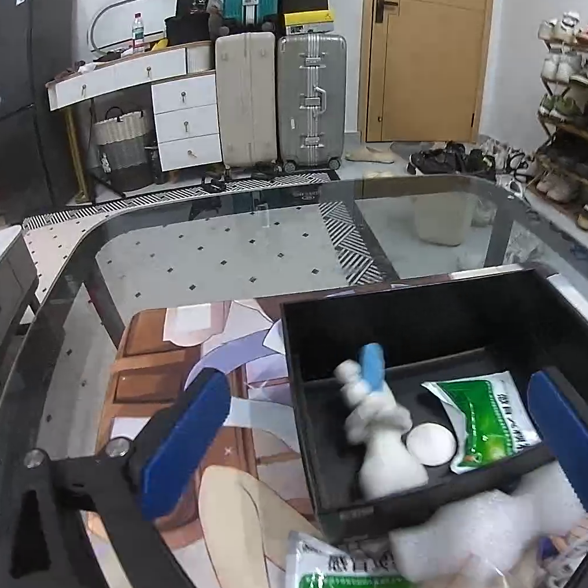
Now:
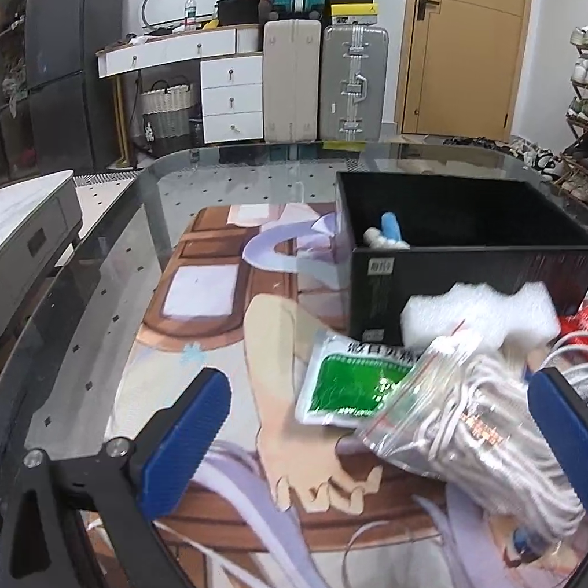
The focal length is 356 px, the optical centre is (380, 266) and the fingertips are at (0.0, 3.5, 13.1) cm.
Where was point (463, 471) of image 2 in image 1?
out of view
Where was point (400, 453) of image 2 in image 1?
out of view
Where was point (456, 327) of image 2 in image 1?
[458, 564]
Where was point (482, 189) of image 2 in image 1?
[476, 289]
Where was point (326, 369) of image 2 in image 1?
out of view
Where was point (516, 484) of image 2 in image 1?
out of view
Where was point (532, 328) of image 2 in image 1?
[548, 527]
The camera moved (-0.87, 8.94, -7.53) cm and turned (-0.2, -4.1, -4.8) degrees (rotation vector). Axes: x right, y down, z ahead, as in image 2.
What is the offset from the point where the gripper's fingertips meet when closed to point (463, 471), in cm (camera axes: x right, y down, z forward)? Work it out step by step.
Same point in image 1: out of view, so can't triangulate
Estimated depth ~ 12.7 cm
Right of the camera ~ 3.5 cm
Down from the camera ~ 8.5 cm
From the fingertips = (right, down, depth) - fingertips = (3.5, 8.5, 12.7) - (0.0, 3.5, 13.1) = (3.5, 5.0, -0.4) cm
Is that point where the fingertips would close? no
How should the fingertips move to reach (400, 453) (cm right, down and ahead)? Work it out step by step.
Same point in image 1: out of view, so can't triangulate
Estimated depth ~ 13.3 cm
Right of the camera ~ 0.9 cm
Down from the camera ~ 7.8 cm
From the fingertips = (right, down, depth) - fingertips = (0.9, 7.8, 13.3) - (0.0, 3.5, 13.1) = (0.9, 4.3, 0.2) cm
Is that point where the fingertips would close? no
